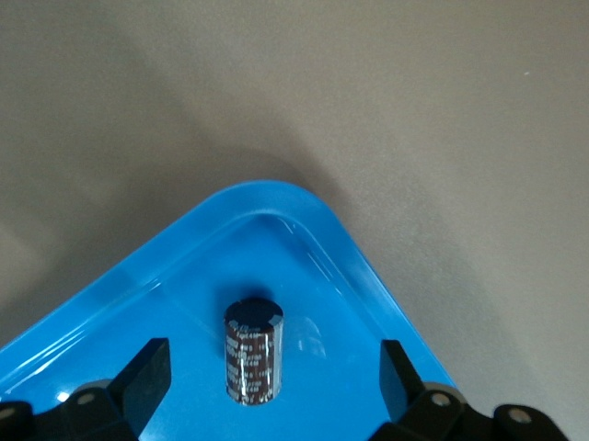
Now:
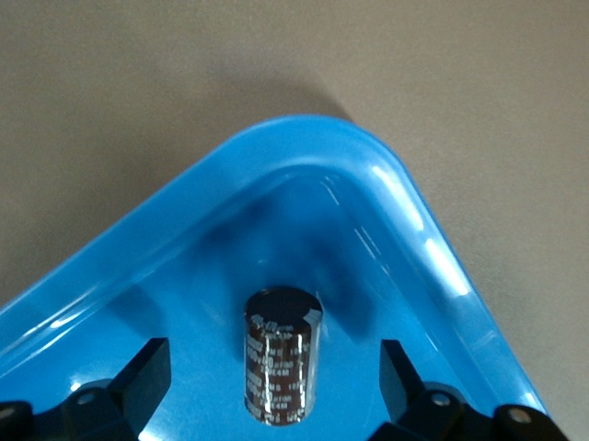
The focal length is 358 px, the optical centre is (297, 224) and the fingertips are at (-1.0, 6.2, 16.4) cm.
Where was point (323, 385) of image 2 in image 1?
[288, 374]
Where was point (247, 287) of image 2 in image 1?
[225, 299]
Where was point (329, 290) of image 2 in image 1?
[289, 301]
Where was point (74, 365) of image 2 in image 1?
[74, 374]
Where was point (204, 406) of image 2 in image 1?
[194, 396]
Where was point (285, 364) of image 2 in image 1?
[255, 356]
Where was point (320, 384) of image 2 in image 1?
[286, 373]
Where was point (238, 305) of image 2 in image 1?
[219, 314]
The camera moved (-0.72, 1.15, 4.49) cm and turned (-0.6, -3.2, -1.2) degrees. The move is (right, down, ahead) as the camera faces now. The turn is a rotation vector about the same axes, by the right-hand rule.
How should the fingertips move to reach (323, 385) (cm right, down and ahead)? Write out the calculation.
In image 1: (288, 374)
Lens distortion: small
Corrected for the turn = (288, 374) rotated by (0.6, 3.2, 1.2) degrees = (305, 370)
Disparity in x = 305 − 323 = -18 px
Pixels from centre = 305 − 297 = 8 px
Depth = (focal length × move right − pixels from centre × move ahead) / disparity = (358 × (-0.72) − 8 × 4.49) / (-18) = (-257.76 − 35.92) / (-18) = -293.68 / (-18) = 16.3 cm
Right of the camera = (x − centre x) × depth / focal length = (323 − 297) × 16.3 / 358 = 1.2 cm
Down from the camera = (y − centre y) × depth / focal length = (385 − 224) × 16.3 / 358 = 7.3 cm
Offset = (right, down, depth) − fingertips = (1.2, 7.3, 16.3) − (-1.0, 6.2, 16.4) = (2.2, 1.1, -0.1) cm
If I closed now, would that point be between the fingertips? maybe
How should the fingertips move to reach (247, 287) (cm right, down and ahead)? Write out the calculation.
In image 1: (225, 299)
Lens distortion: small
Corrected for the turn = (225, 299) rotated by (0.6, 3.2, 1.2) degrees = (244, 293)
Disparity in y = 293 − 287 = 6 px, too small to triangulate
Depth ≈ 14.7 cm
Right of the camera = (x − centre x) × depth / focal length = (247 − 297) × 14.7 / 358 = -2.1 cm
Down from the camera = (y − centre y) × depth / focal length = (287 − 224) × 14.7 / 358 = 2.6 cm
Offset = (right, down, depth) − fingertips = (-2.1, 2.6, 14.7) − (-1.0, 6.2, 16.4) = (-1.1, -3.6, -1.7) cm
If I closed now, would that point be between the fingertips? no
